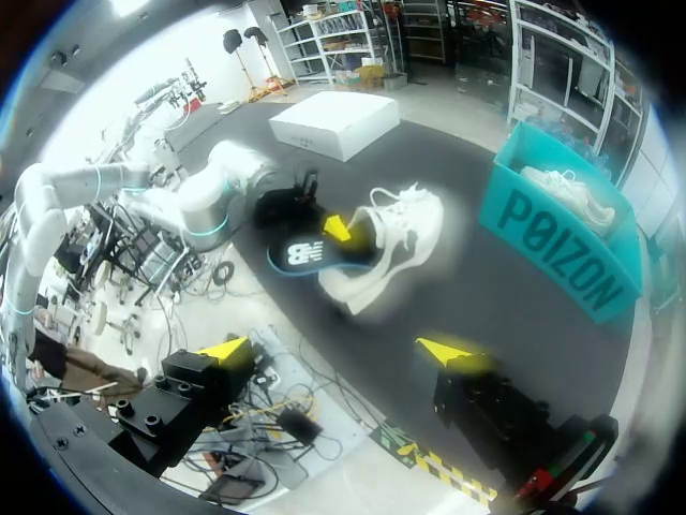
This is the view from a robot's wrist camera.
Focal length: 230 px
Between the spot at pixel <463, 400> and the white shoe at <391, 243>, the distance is 284 millimeters.
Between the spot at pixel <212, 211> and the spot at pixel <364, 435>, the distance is 1028 millimeters.
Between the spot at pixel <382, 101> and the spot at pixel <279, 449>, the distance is 1437 millimeters.
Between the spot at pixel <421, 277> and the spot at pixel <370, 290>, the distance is 105 millimeters.
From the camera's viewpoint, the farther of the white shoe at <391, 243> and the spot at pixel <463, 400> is the white shoe at <391, 243>.
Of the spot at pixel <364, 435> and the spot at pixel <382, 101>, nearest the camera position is the spot at pixel <382, 101>.
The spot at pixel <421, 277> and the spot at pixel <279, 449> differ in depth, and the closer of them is the spot at pixel <421, 277>.
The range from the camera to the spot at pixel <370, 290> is 357 millimeters.
